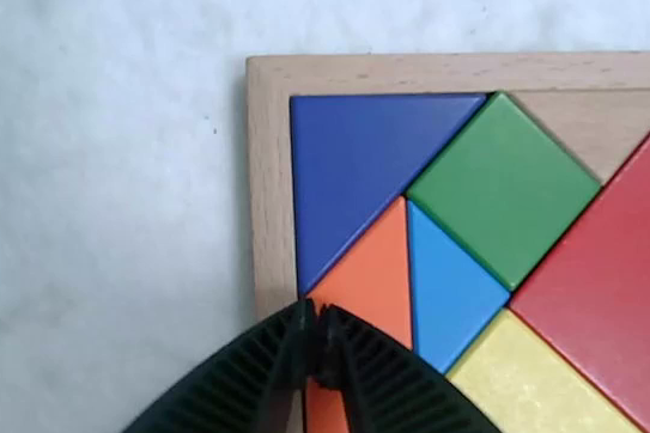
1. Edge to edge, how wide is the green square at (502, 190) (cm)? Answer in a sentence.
The width across the green square at (502, 190) works out to 3.5 cm.
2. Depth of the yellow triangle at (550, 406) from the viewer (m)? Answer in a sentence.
In this image, the depth of the yellow triangle at (550, 406) is roughly 0.131 m.
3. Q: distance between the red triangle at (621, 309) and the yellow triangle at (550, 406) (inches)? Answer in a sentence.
The real-world distance between the red triangle at (621, 309) and the yellow triangle at (550, 406) is approximately 1.2 in.
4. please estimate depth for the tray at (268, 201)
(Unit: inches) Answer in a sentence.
The estimated depth of the tray at (268, 201) from the camera is 5.0 in.
